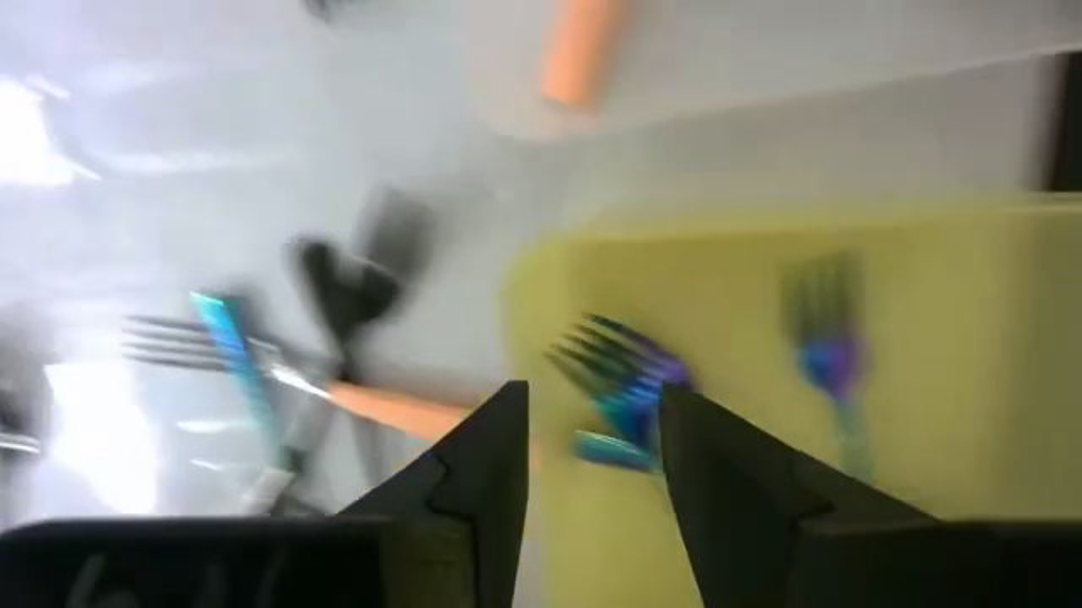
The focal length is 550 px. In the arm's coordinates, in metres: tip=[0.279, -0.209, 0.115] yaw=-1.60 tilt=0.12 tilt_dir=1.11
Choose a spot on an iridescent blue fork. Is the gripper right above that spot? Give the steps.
Iridescent blue fork: at (617, 392)
Spot straight below the gripper: (603, 271)
Gap right in the image ≈ 0.008 m
Gap up in the image ≈ -0.055 m
Image right, in the arm's axes = (cos(yaw), sin(yaw)) = (cos(-1.60), sin(-1.60)) = (-0.029, -1.000)
Image up, in the arm's axes = (-sin(yaw), cos(yaw)) = (1.000, -0.029)
Move = gap right × image right + gap up × image up = 0.008 × (-0.029, -1.000) + (-0.055) × (1.000, -0.029) = (-0.055, -0.006) m
New position = tip + move = (0.279, -0.209) + (-0.055, -0.006) = (0.224, -0.215) m
Distance to move = √((-0.055)² + (-0.006)²) = 0.055 m
Lined up (within 0.02 m)? 0.055 ≥ 0.02, so no
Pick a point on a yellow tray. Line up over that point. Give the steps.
Yellow tray: at (964, 289)
Spot straight below the gripper: (603, 271)
Gap right in the image ≈ 0.135 m
Gap up in the image ≈ -0.003 m
Image right, in the arm's axes = (cos(yaw), sin(yaw)) = (cos(-1.60), sin(-1.60)) = (-0.029, -1.000)
Image up, in the arm's axes = (-sin(yaw), cos(yaw)) = (1.000, -0.029)
Move = gap right × image right + gap up × image up = 0.135 × (-0.029, -1.000) + (-0.003) × (1.000, -0.029) = (-0.007, -0.135) m
New position = tip + move = (0.279, -0.209) + (-0.007, -0.135) = (0.272, -0.344) m
Distance to move = √((-0.007)² + (-0.135)²) = 0.135 m
Already lined up (within 0.02 m)? 0.135 ≥ 0.02, so no
